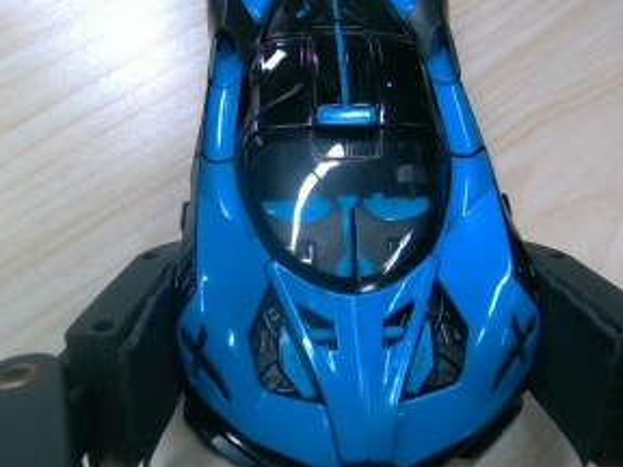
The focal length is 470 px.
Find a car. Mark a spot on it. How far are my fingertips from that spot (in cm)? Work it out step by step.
Where the fingertips would meet: pixel (343, 273), depth ≈ 11.4 cm
Car: pixel (358, 323), depth ≈ 7.4 cm
Forward = object depth - fingertip depth = 7.4 - 11.4 = -4.0 cm
Right of the fingertips ≈ -0.1 cm
Down from the fingertips ≈ 0.5 cm
Total distance = √(forward² + right² + down²) = √((-4.0)² + (-0.1)² + 0.5²) = 4.0 cm
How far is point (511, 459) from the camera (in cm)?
9.4
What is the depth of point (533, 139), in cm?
13.7
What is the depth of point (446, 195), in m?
0.08
